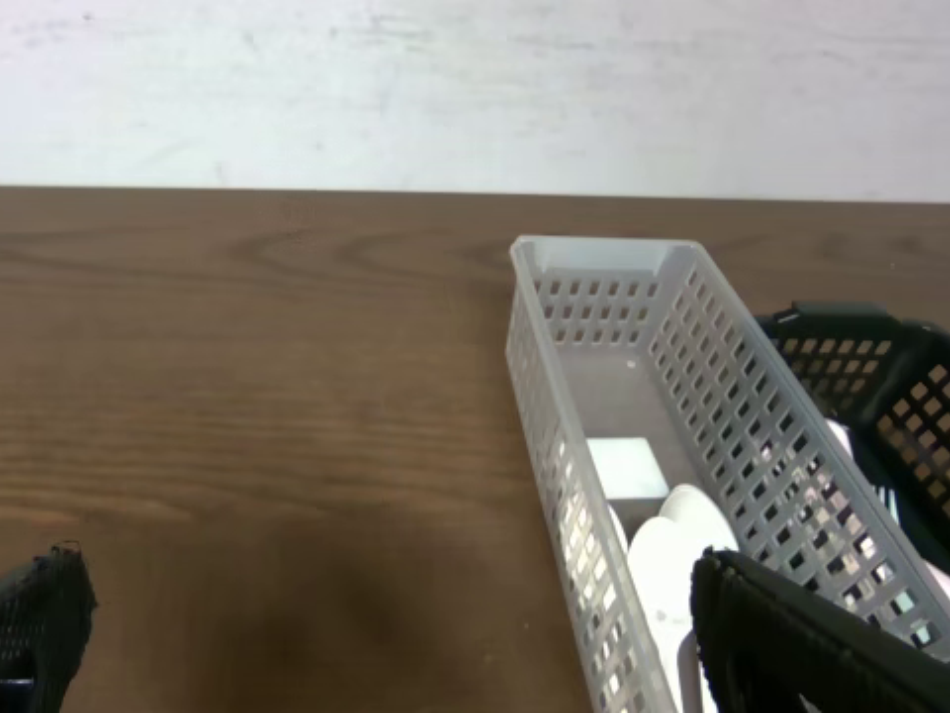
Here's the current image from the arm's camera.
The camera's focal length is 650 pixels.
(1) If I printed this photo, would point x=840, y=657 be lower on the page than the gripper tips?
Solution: Yes
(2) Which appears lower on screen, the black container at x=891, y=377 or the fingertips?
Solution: The fingertips
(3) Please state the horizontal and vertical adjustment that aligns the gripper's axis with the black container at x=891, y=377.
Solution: 30.6 centimeters right and 10.7 centimeters down
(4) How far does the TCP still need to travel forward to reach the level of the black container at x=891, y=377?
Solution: Approx. 26.9 centimeters
